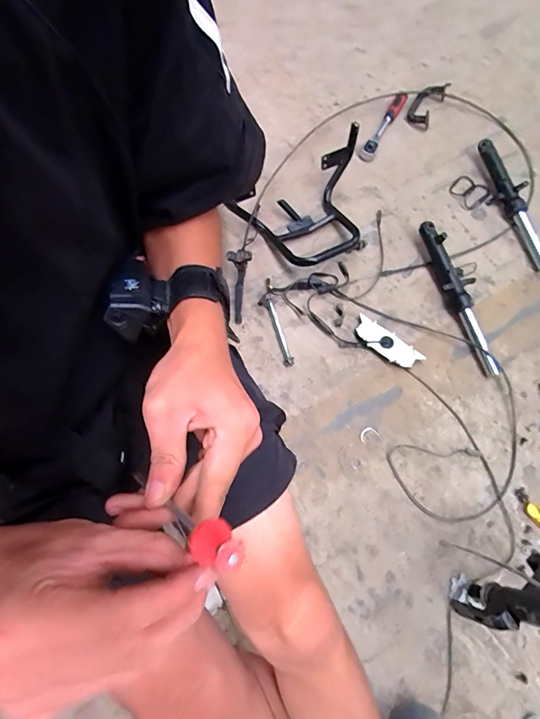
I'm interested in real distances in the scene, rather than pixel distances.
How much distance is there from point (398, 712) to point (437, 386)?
0.524m

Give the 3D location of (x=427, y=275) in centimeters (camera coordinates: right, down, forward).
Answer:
(33.9, -18.0, 85.0)

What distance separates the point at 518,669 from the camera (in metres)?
0.625

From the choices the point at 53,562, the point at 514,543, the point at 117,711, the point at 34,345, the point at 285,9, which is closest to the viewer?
the point at 53,562

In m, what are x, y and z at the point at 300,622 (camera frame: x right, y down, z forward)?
(0.029, 0.247, 0.371)

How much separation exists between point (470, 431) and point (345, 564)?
0.343 meters

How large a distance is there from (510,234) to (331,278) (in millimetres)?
417

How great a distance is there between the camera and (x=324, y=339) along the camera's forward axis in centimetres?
80.8

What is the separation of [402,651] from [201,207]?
2.335 ft

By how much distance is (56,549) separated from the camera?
0.646ft

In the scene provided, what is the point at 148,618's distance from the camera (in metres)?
0.174

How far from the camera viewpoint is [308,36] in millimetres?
1058

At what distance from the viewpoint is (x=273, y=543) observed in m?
0.391

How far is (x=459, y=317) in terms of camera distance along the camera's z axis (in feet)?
2.662

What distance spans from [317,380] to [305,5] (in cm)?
111.5

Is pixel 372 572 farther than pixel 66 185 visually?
Yes

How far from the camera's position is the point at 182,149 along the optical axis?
0.909ft

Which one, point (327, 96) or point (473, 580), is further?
point (327, 96)

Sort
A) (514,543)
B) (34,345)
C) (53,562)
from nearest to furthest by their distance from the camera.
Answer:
(53,562) → (34,345) → (514,543)

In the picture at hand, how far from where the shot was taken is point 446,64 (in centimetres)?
95.5

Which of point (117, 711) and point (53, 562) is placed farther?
point (117, 711)

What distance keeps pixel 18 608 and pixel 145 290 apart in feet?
0.696

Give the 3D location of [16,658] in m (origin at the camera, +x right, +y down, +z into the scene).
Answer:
(-0.103, 0.122, 0.161)
